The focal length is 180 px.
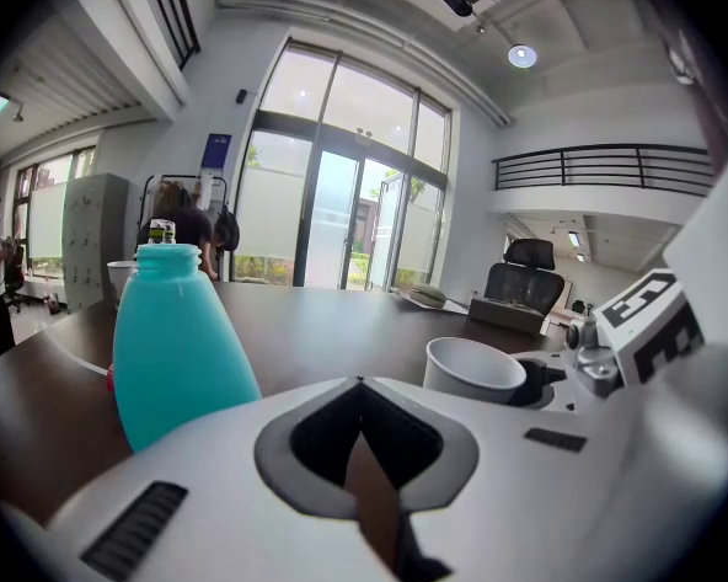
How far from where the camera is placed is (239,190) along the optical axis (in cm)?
193.2

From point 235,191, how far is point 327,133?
1.513 meters

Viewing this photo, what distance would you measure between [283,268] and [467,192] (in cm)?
356.6

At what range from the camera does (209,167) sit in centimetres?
149.0

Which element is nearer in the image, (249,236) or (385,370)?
(385,370)

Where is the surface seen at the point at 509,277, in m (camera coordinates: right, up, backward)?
(0.971, 0.083, -1.064)

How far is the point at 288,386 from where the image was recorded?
0.562 ft

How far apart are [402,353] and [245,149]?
2922 mm

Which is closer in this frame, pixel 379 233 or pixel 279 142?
pixel 279 142

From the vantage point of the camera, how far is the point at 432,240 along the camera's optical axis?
131.80 inches

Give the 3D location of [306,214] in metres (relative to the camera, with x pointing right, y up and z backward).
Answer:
(-0.776, 1.042, -2.343)

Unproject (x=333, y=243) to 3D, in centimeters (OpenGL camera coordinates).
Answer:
(-44.1, 70.7, -264.9)

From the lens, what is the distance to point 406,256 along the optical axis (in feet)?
10.495

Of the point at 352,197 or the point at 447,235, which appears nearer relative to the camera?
the point at 352,197

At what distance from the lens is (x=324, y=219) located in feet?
8.191

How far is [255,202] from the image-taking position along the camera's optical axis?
207.5 cm

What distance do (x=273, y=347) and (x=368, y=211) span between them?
10.353 ft

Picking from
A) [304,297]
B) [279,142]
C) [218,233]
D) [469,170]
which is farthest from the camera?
[469,170]

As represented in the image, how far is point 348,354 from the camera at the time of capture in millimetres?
258

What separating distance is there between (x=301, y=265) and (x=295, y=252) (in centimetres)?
19.5

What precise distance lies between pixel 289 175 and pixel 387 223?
5.746ft

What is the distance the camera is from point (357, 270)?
10.682 ft

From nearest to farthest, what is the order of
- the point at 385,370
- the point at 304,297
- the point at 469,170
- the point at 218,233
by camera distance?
the point at 385,370
the point at 304,297
the point at 218,233
the point at 469,170
